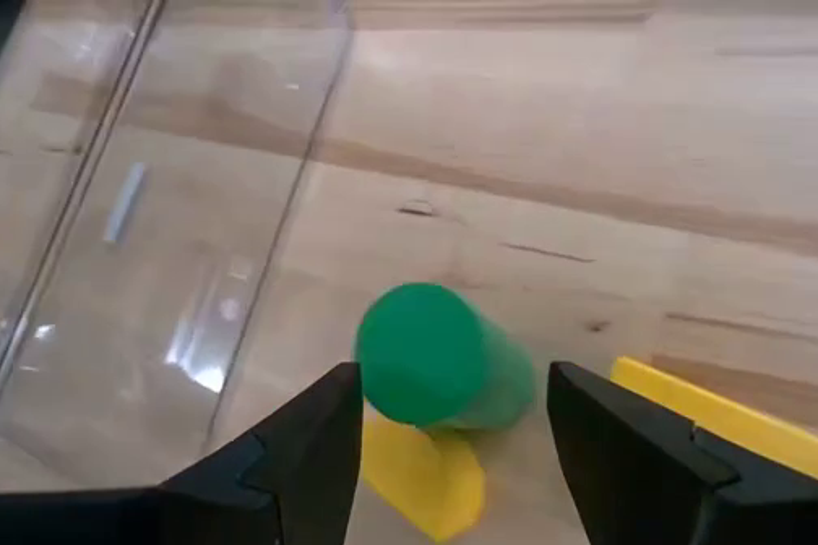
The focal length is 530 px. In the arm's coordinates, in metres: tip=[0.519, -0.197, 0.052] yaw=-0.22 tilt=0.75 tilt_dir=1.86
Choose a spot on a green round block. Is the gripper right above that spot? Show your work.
Green round block: at (443, 357)
Going straight down, the gripper lands at: (461, 381)
Error right in the image ~ -0.002 m
Error up in the image ~ 0.005 m
Image right, in the arm's axes = (cos(yaw), sin(yaw)) = (cos(-0.22), sin(-0.22)) = (0.976, -0.218)
Image up, in the arm's axes = (-sin(yaw), cos(yaw)) = (0.218, 0.976)
Move = error right * image right + error up * image up = -0.002 * (0.976, -0.218) + 0.005 * (0.218, 0.976) = (-0.001, 0.005) m
Target = tip + move = (0.519, -0.197) + (-0.001, 0.005) = (0.518, -0.192) m
Distance to move = sqrt((-0.001)**2 + 0.005**2) = 0.005 m
Lined up (within 0.02 m)? 0.005 < 0.02, so yes
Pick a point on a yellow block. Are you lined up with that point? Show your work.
Yellow block: at (419, 477)
Going straight down, the gripper lands at: (461, 381)
Error right in the image ~ -0.029 m
Error up in the image ~ -0.022 m
Image right, in the arm's axes = (cos(yaw), sin(yaw)) = (cos(-0.22), sin(-0.22)) = (0.976, -0.218)
Image up, in the arm's axes = (-sin(yaw), cos(yaw)) = (0.218, 0.976)
Move = error right * image right + error up * image up = -0.029 * (0.976, -0.218) + (-0.022) * (0.218, 0.976) = (-0.033, -0.015) m
Target = tip + move = (0.519, -0.197) + (-0.033, -0.015) = (0.486, -0.212) m
Distance to move = sqrt((-0.033)**2 + (-0.015)**2) = 0.036 m
Lined up (within 0.02 m)? 0.036 >= 0.02, so no
